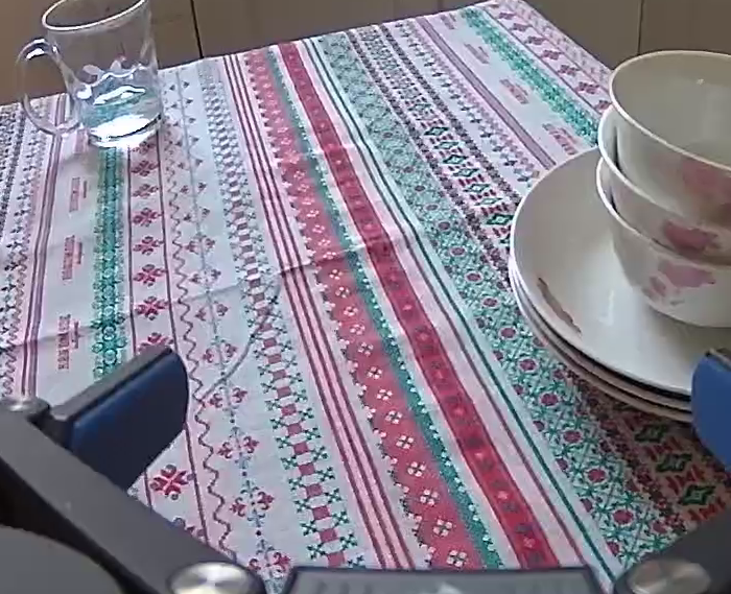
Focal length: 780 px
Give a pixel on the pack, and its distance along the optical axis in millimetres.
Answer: No pack visible.
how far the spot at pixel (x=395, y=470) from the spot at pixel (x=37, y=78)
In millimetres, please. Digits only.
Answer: 974
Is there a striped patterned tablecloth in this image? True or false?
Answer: True.
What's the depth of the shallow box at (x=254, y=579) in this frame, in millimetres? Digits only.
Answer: Can't see any shallow box.
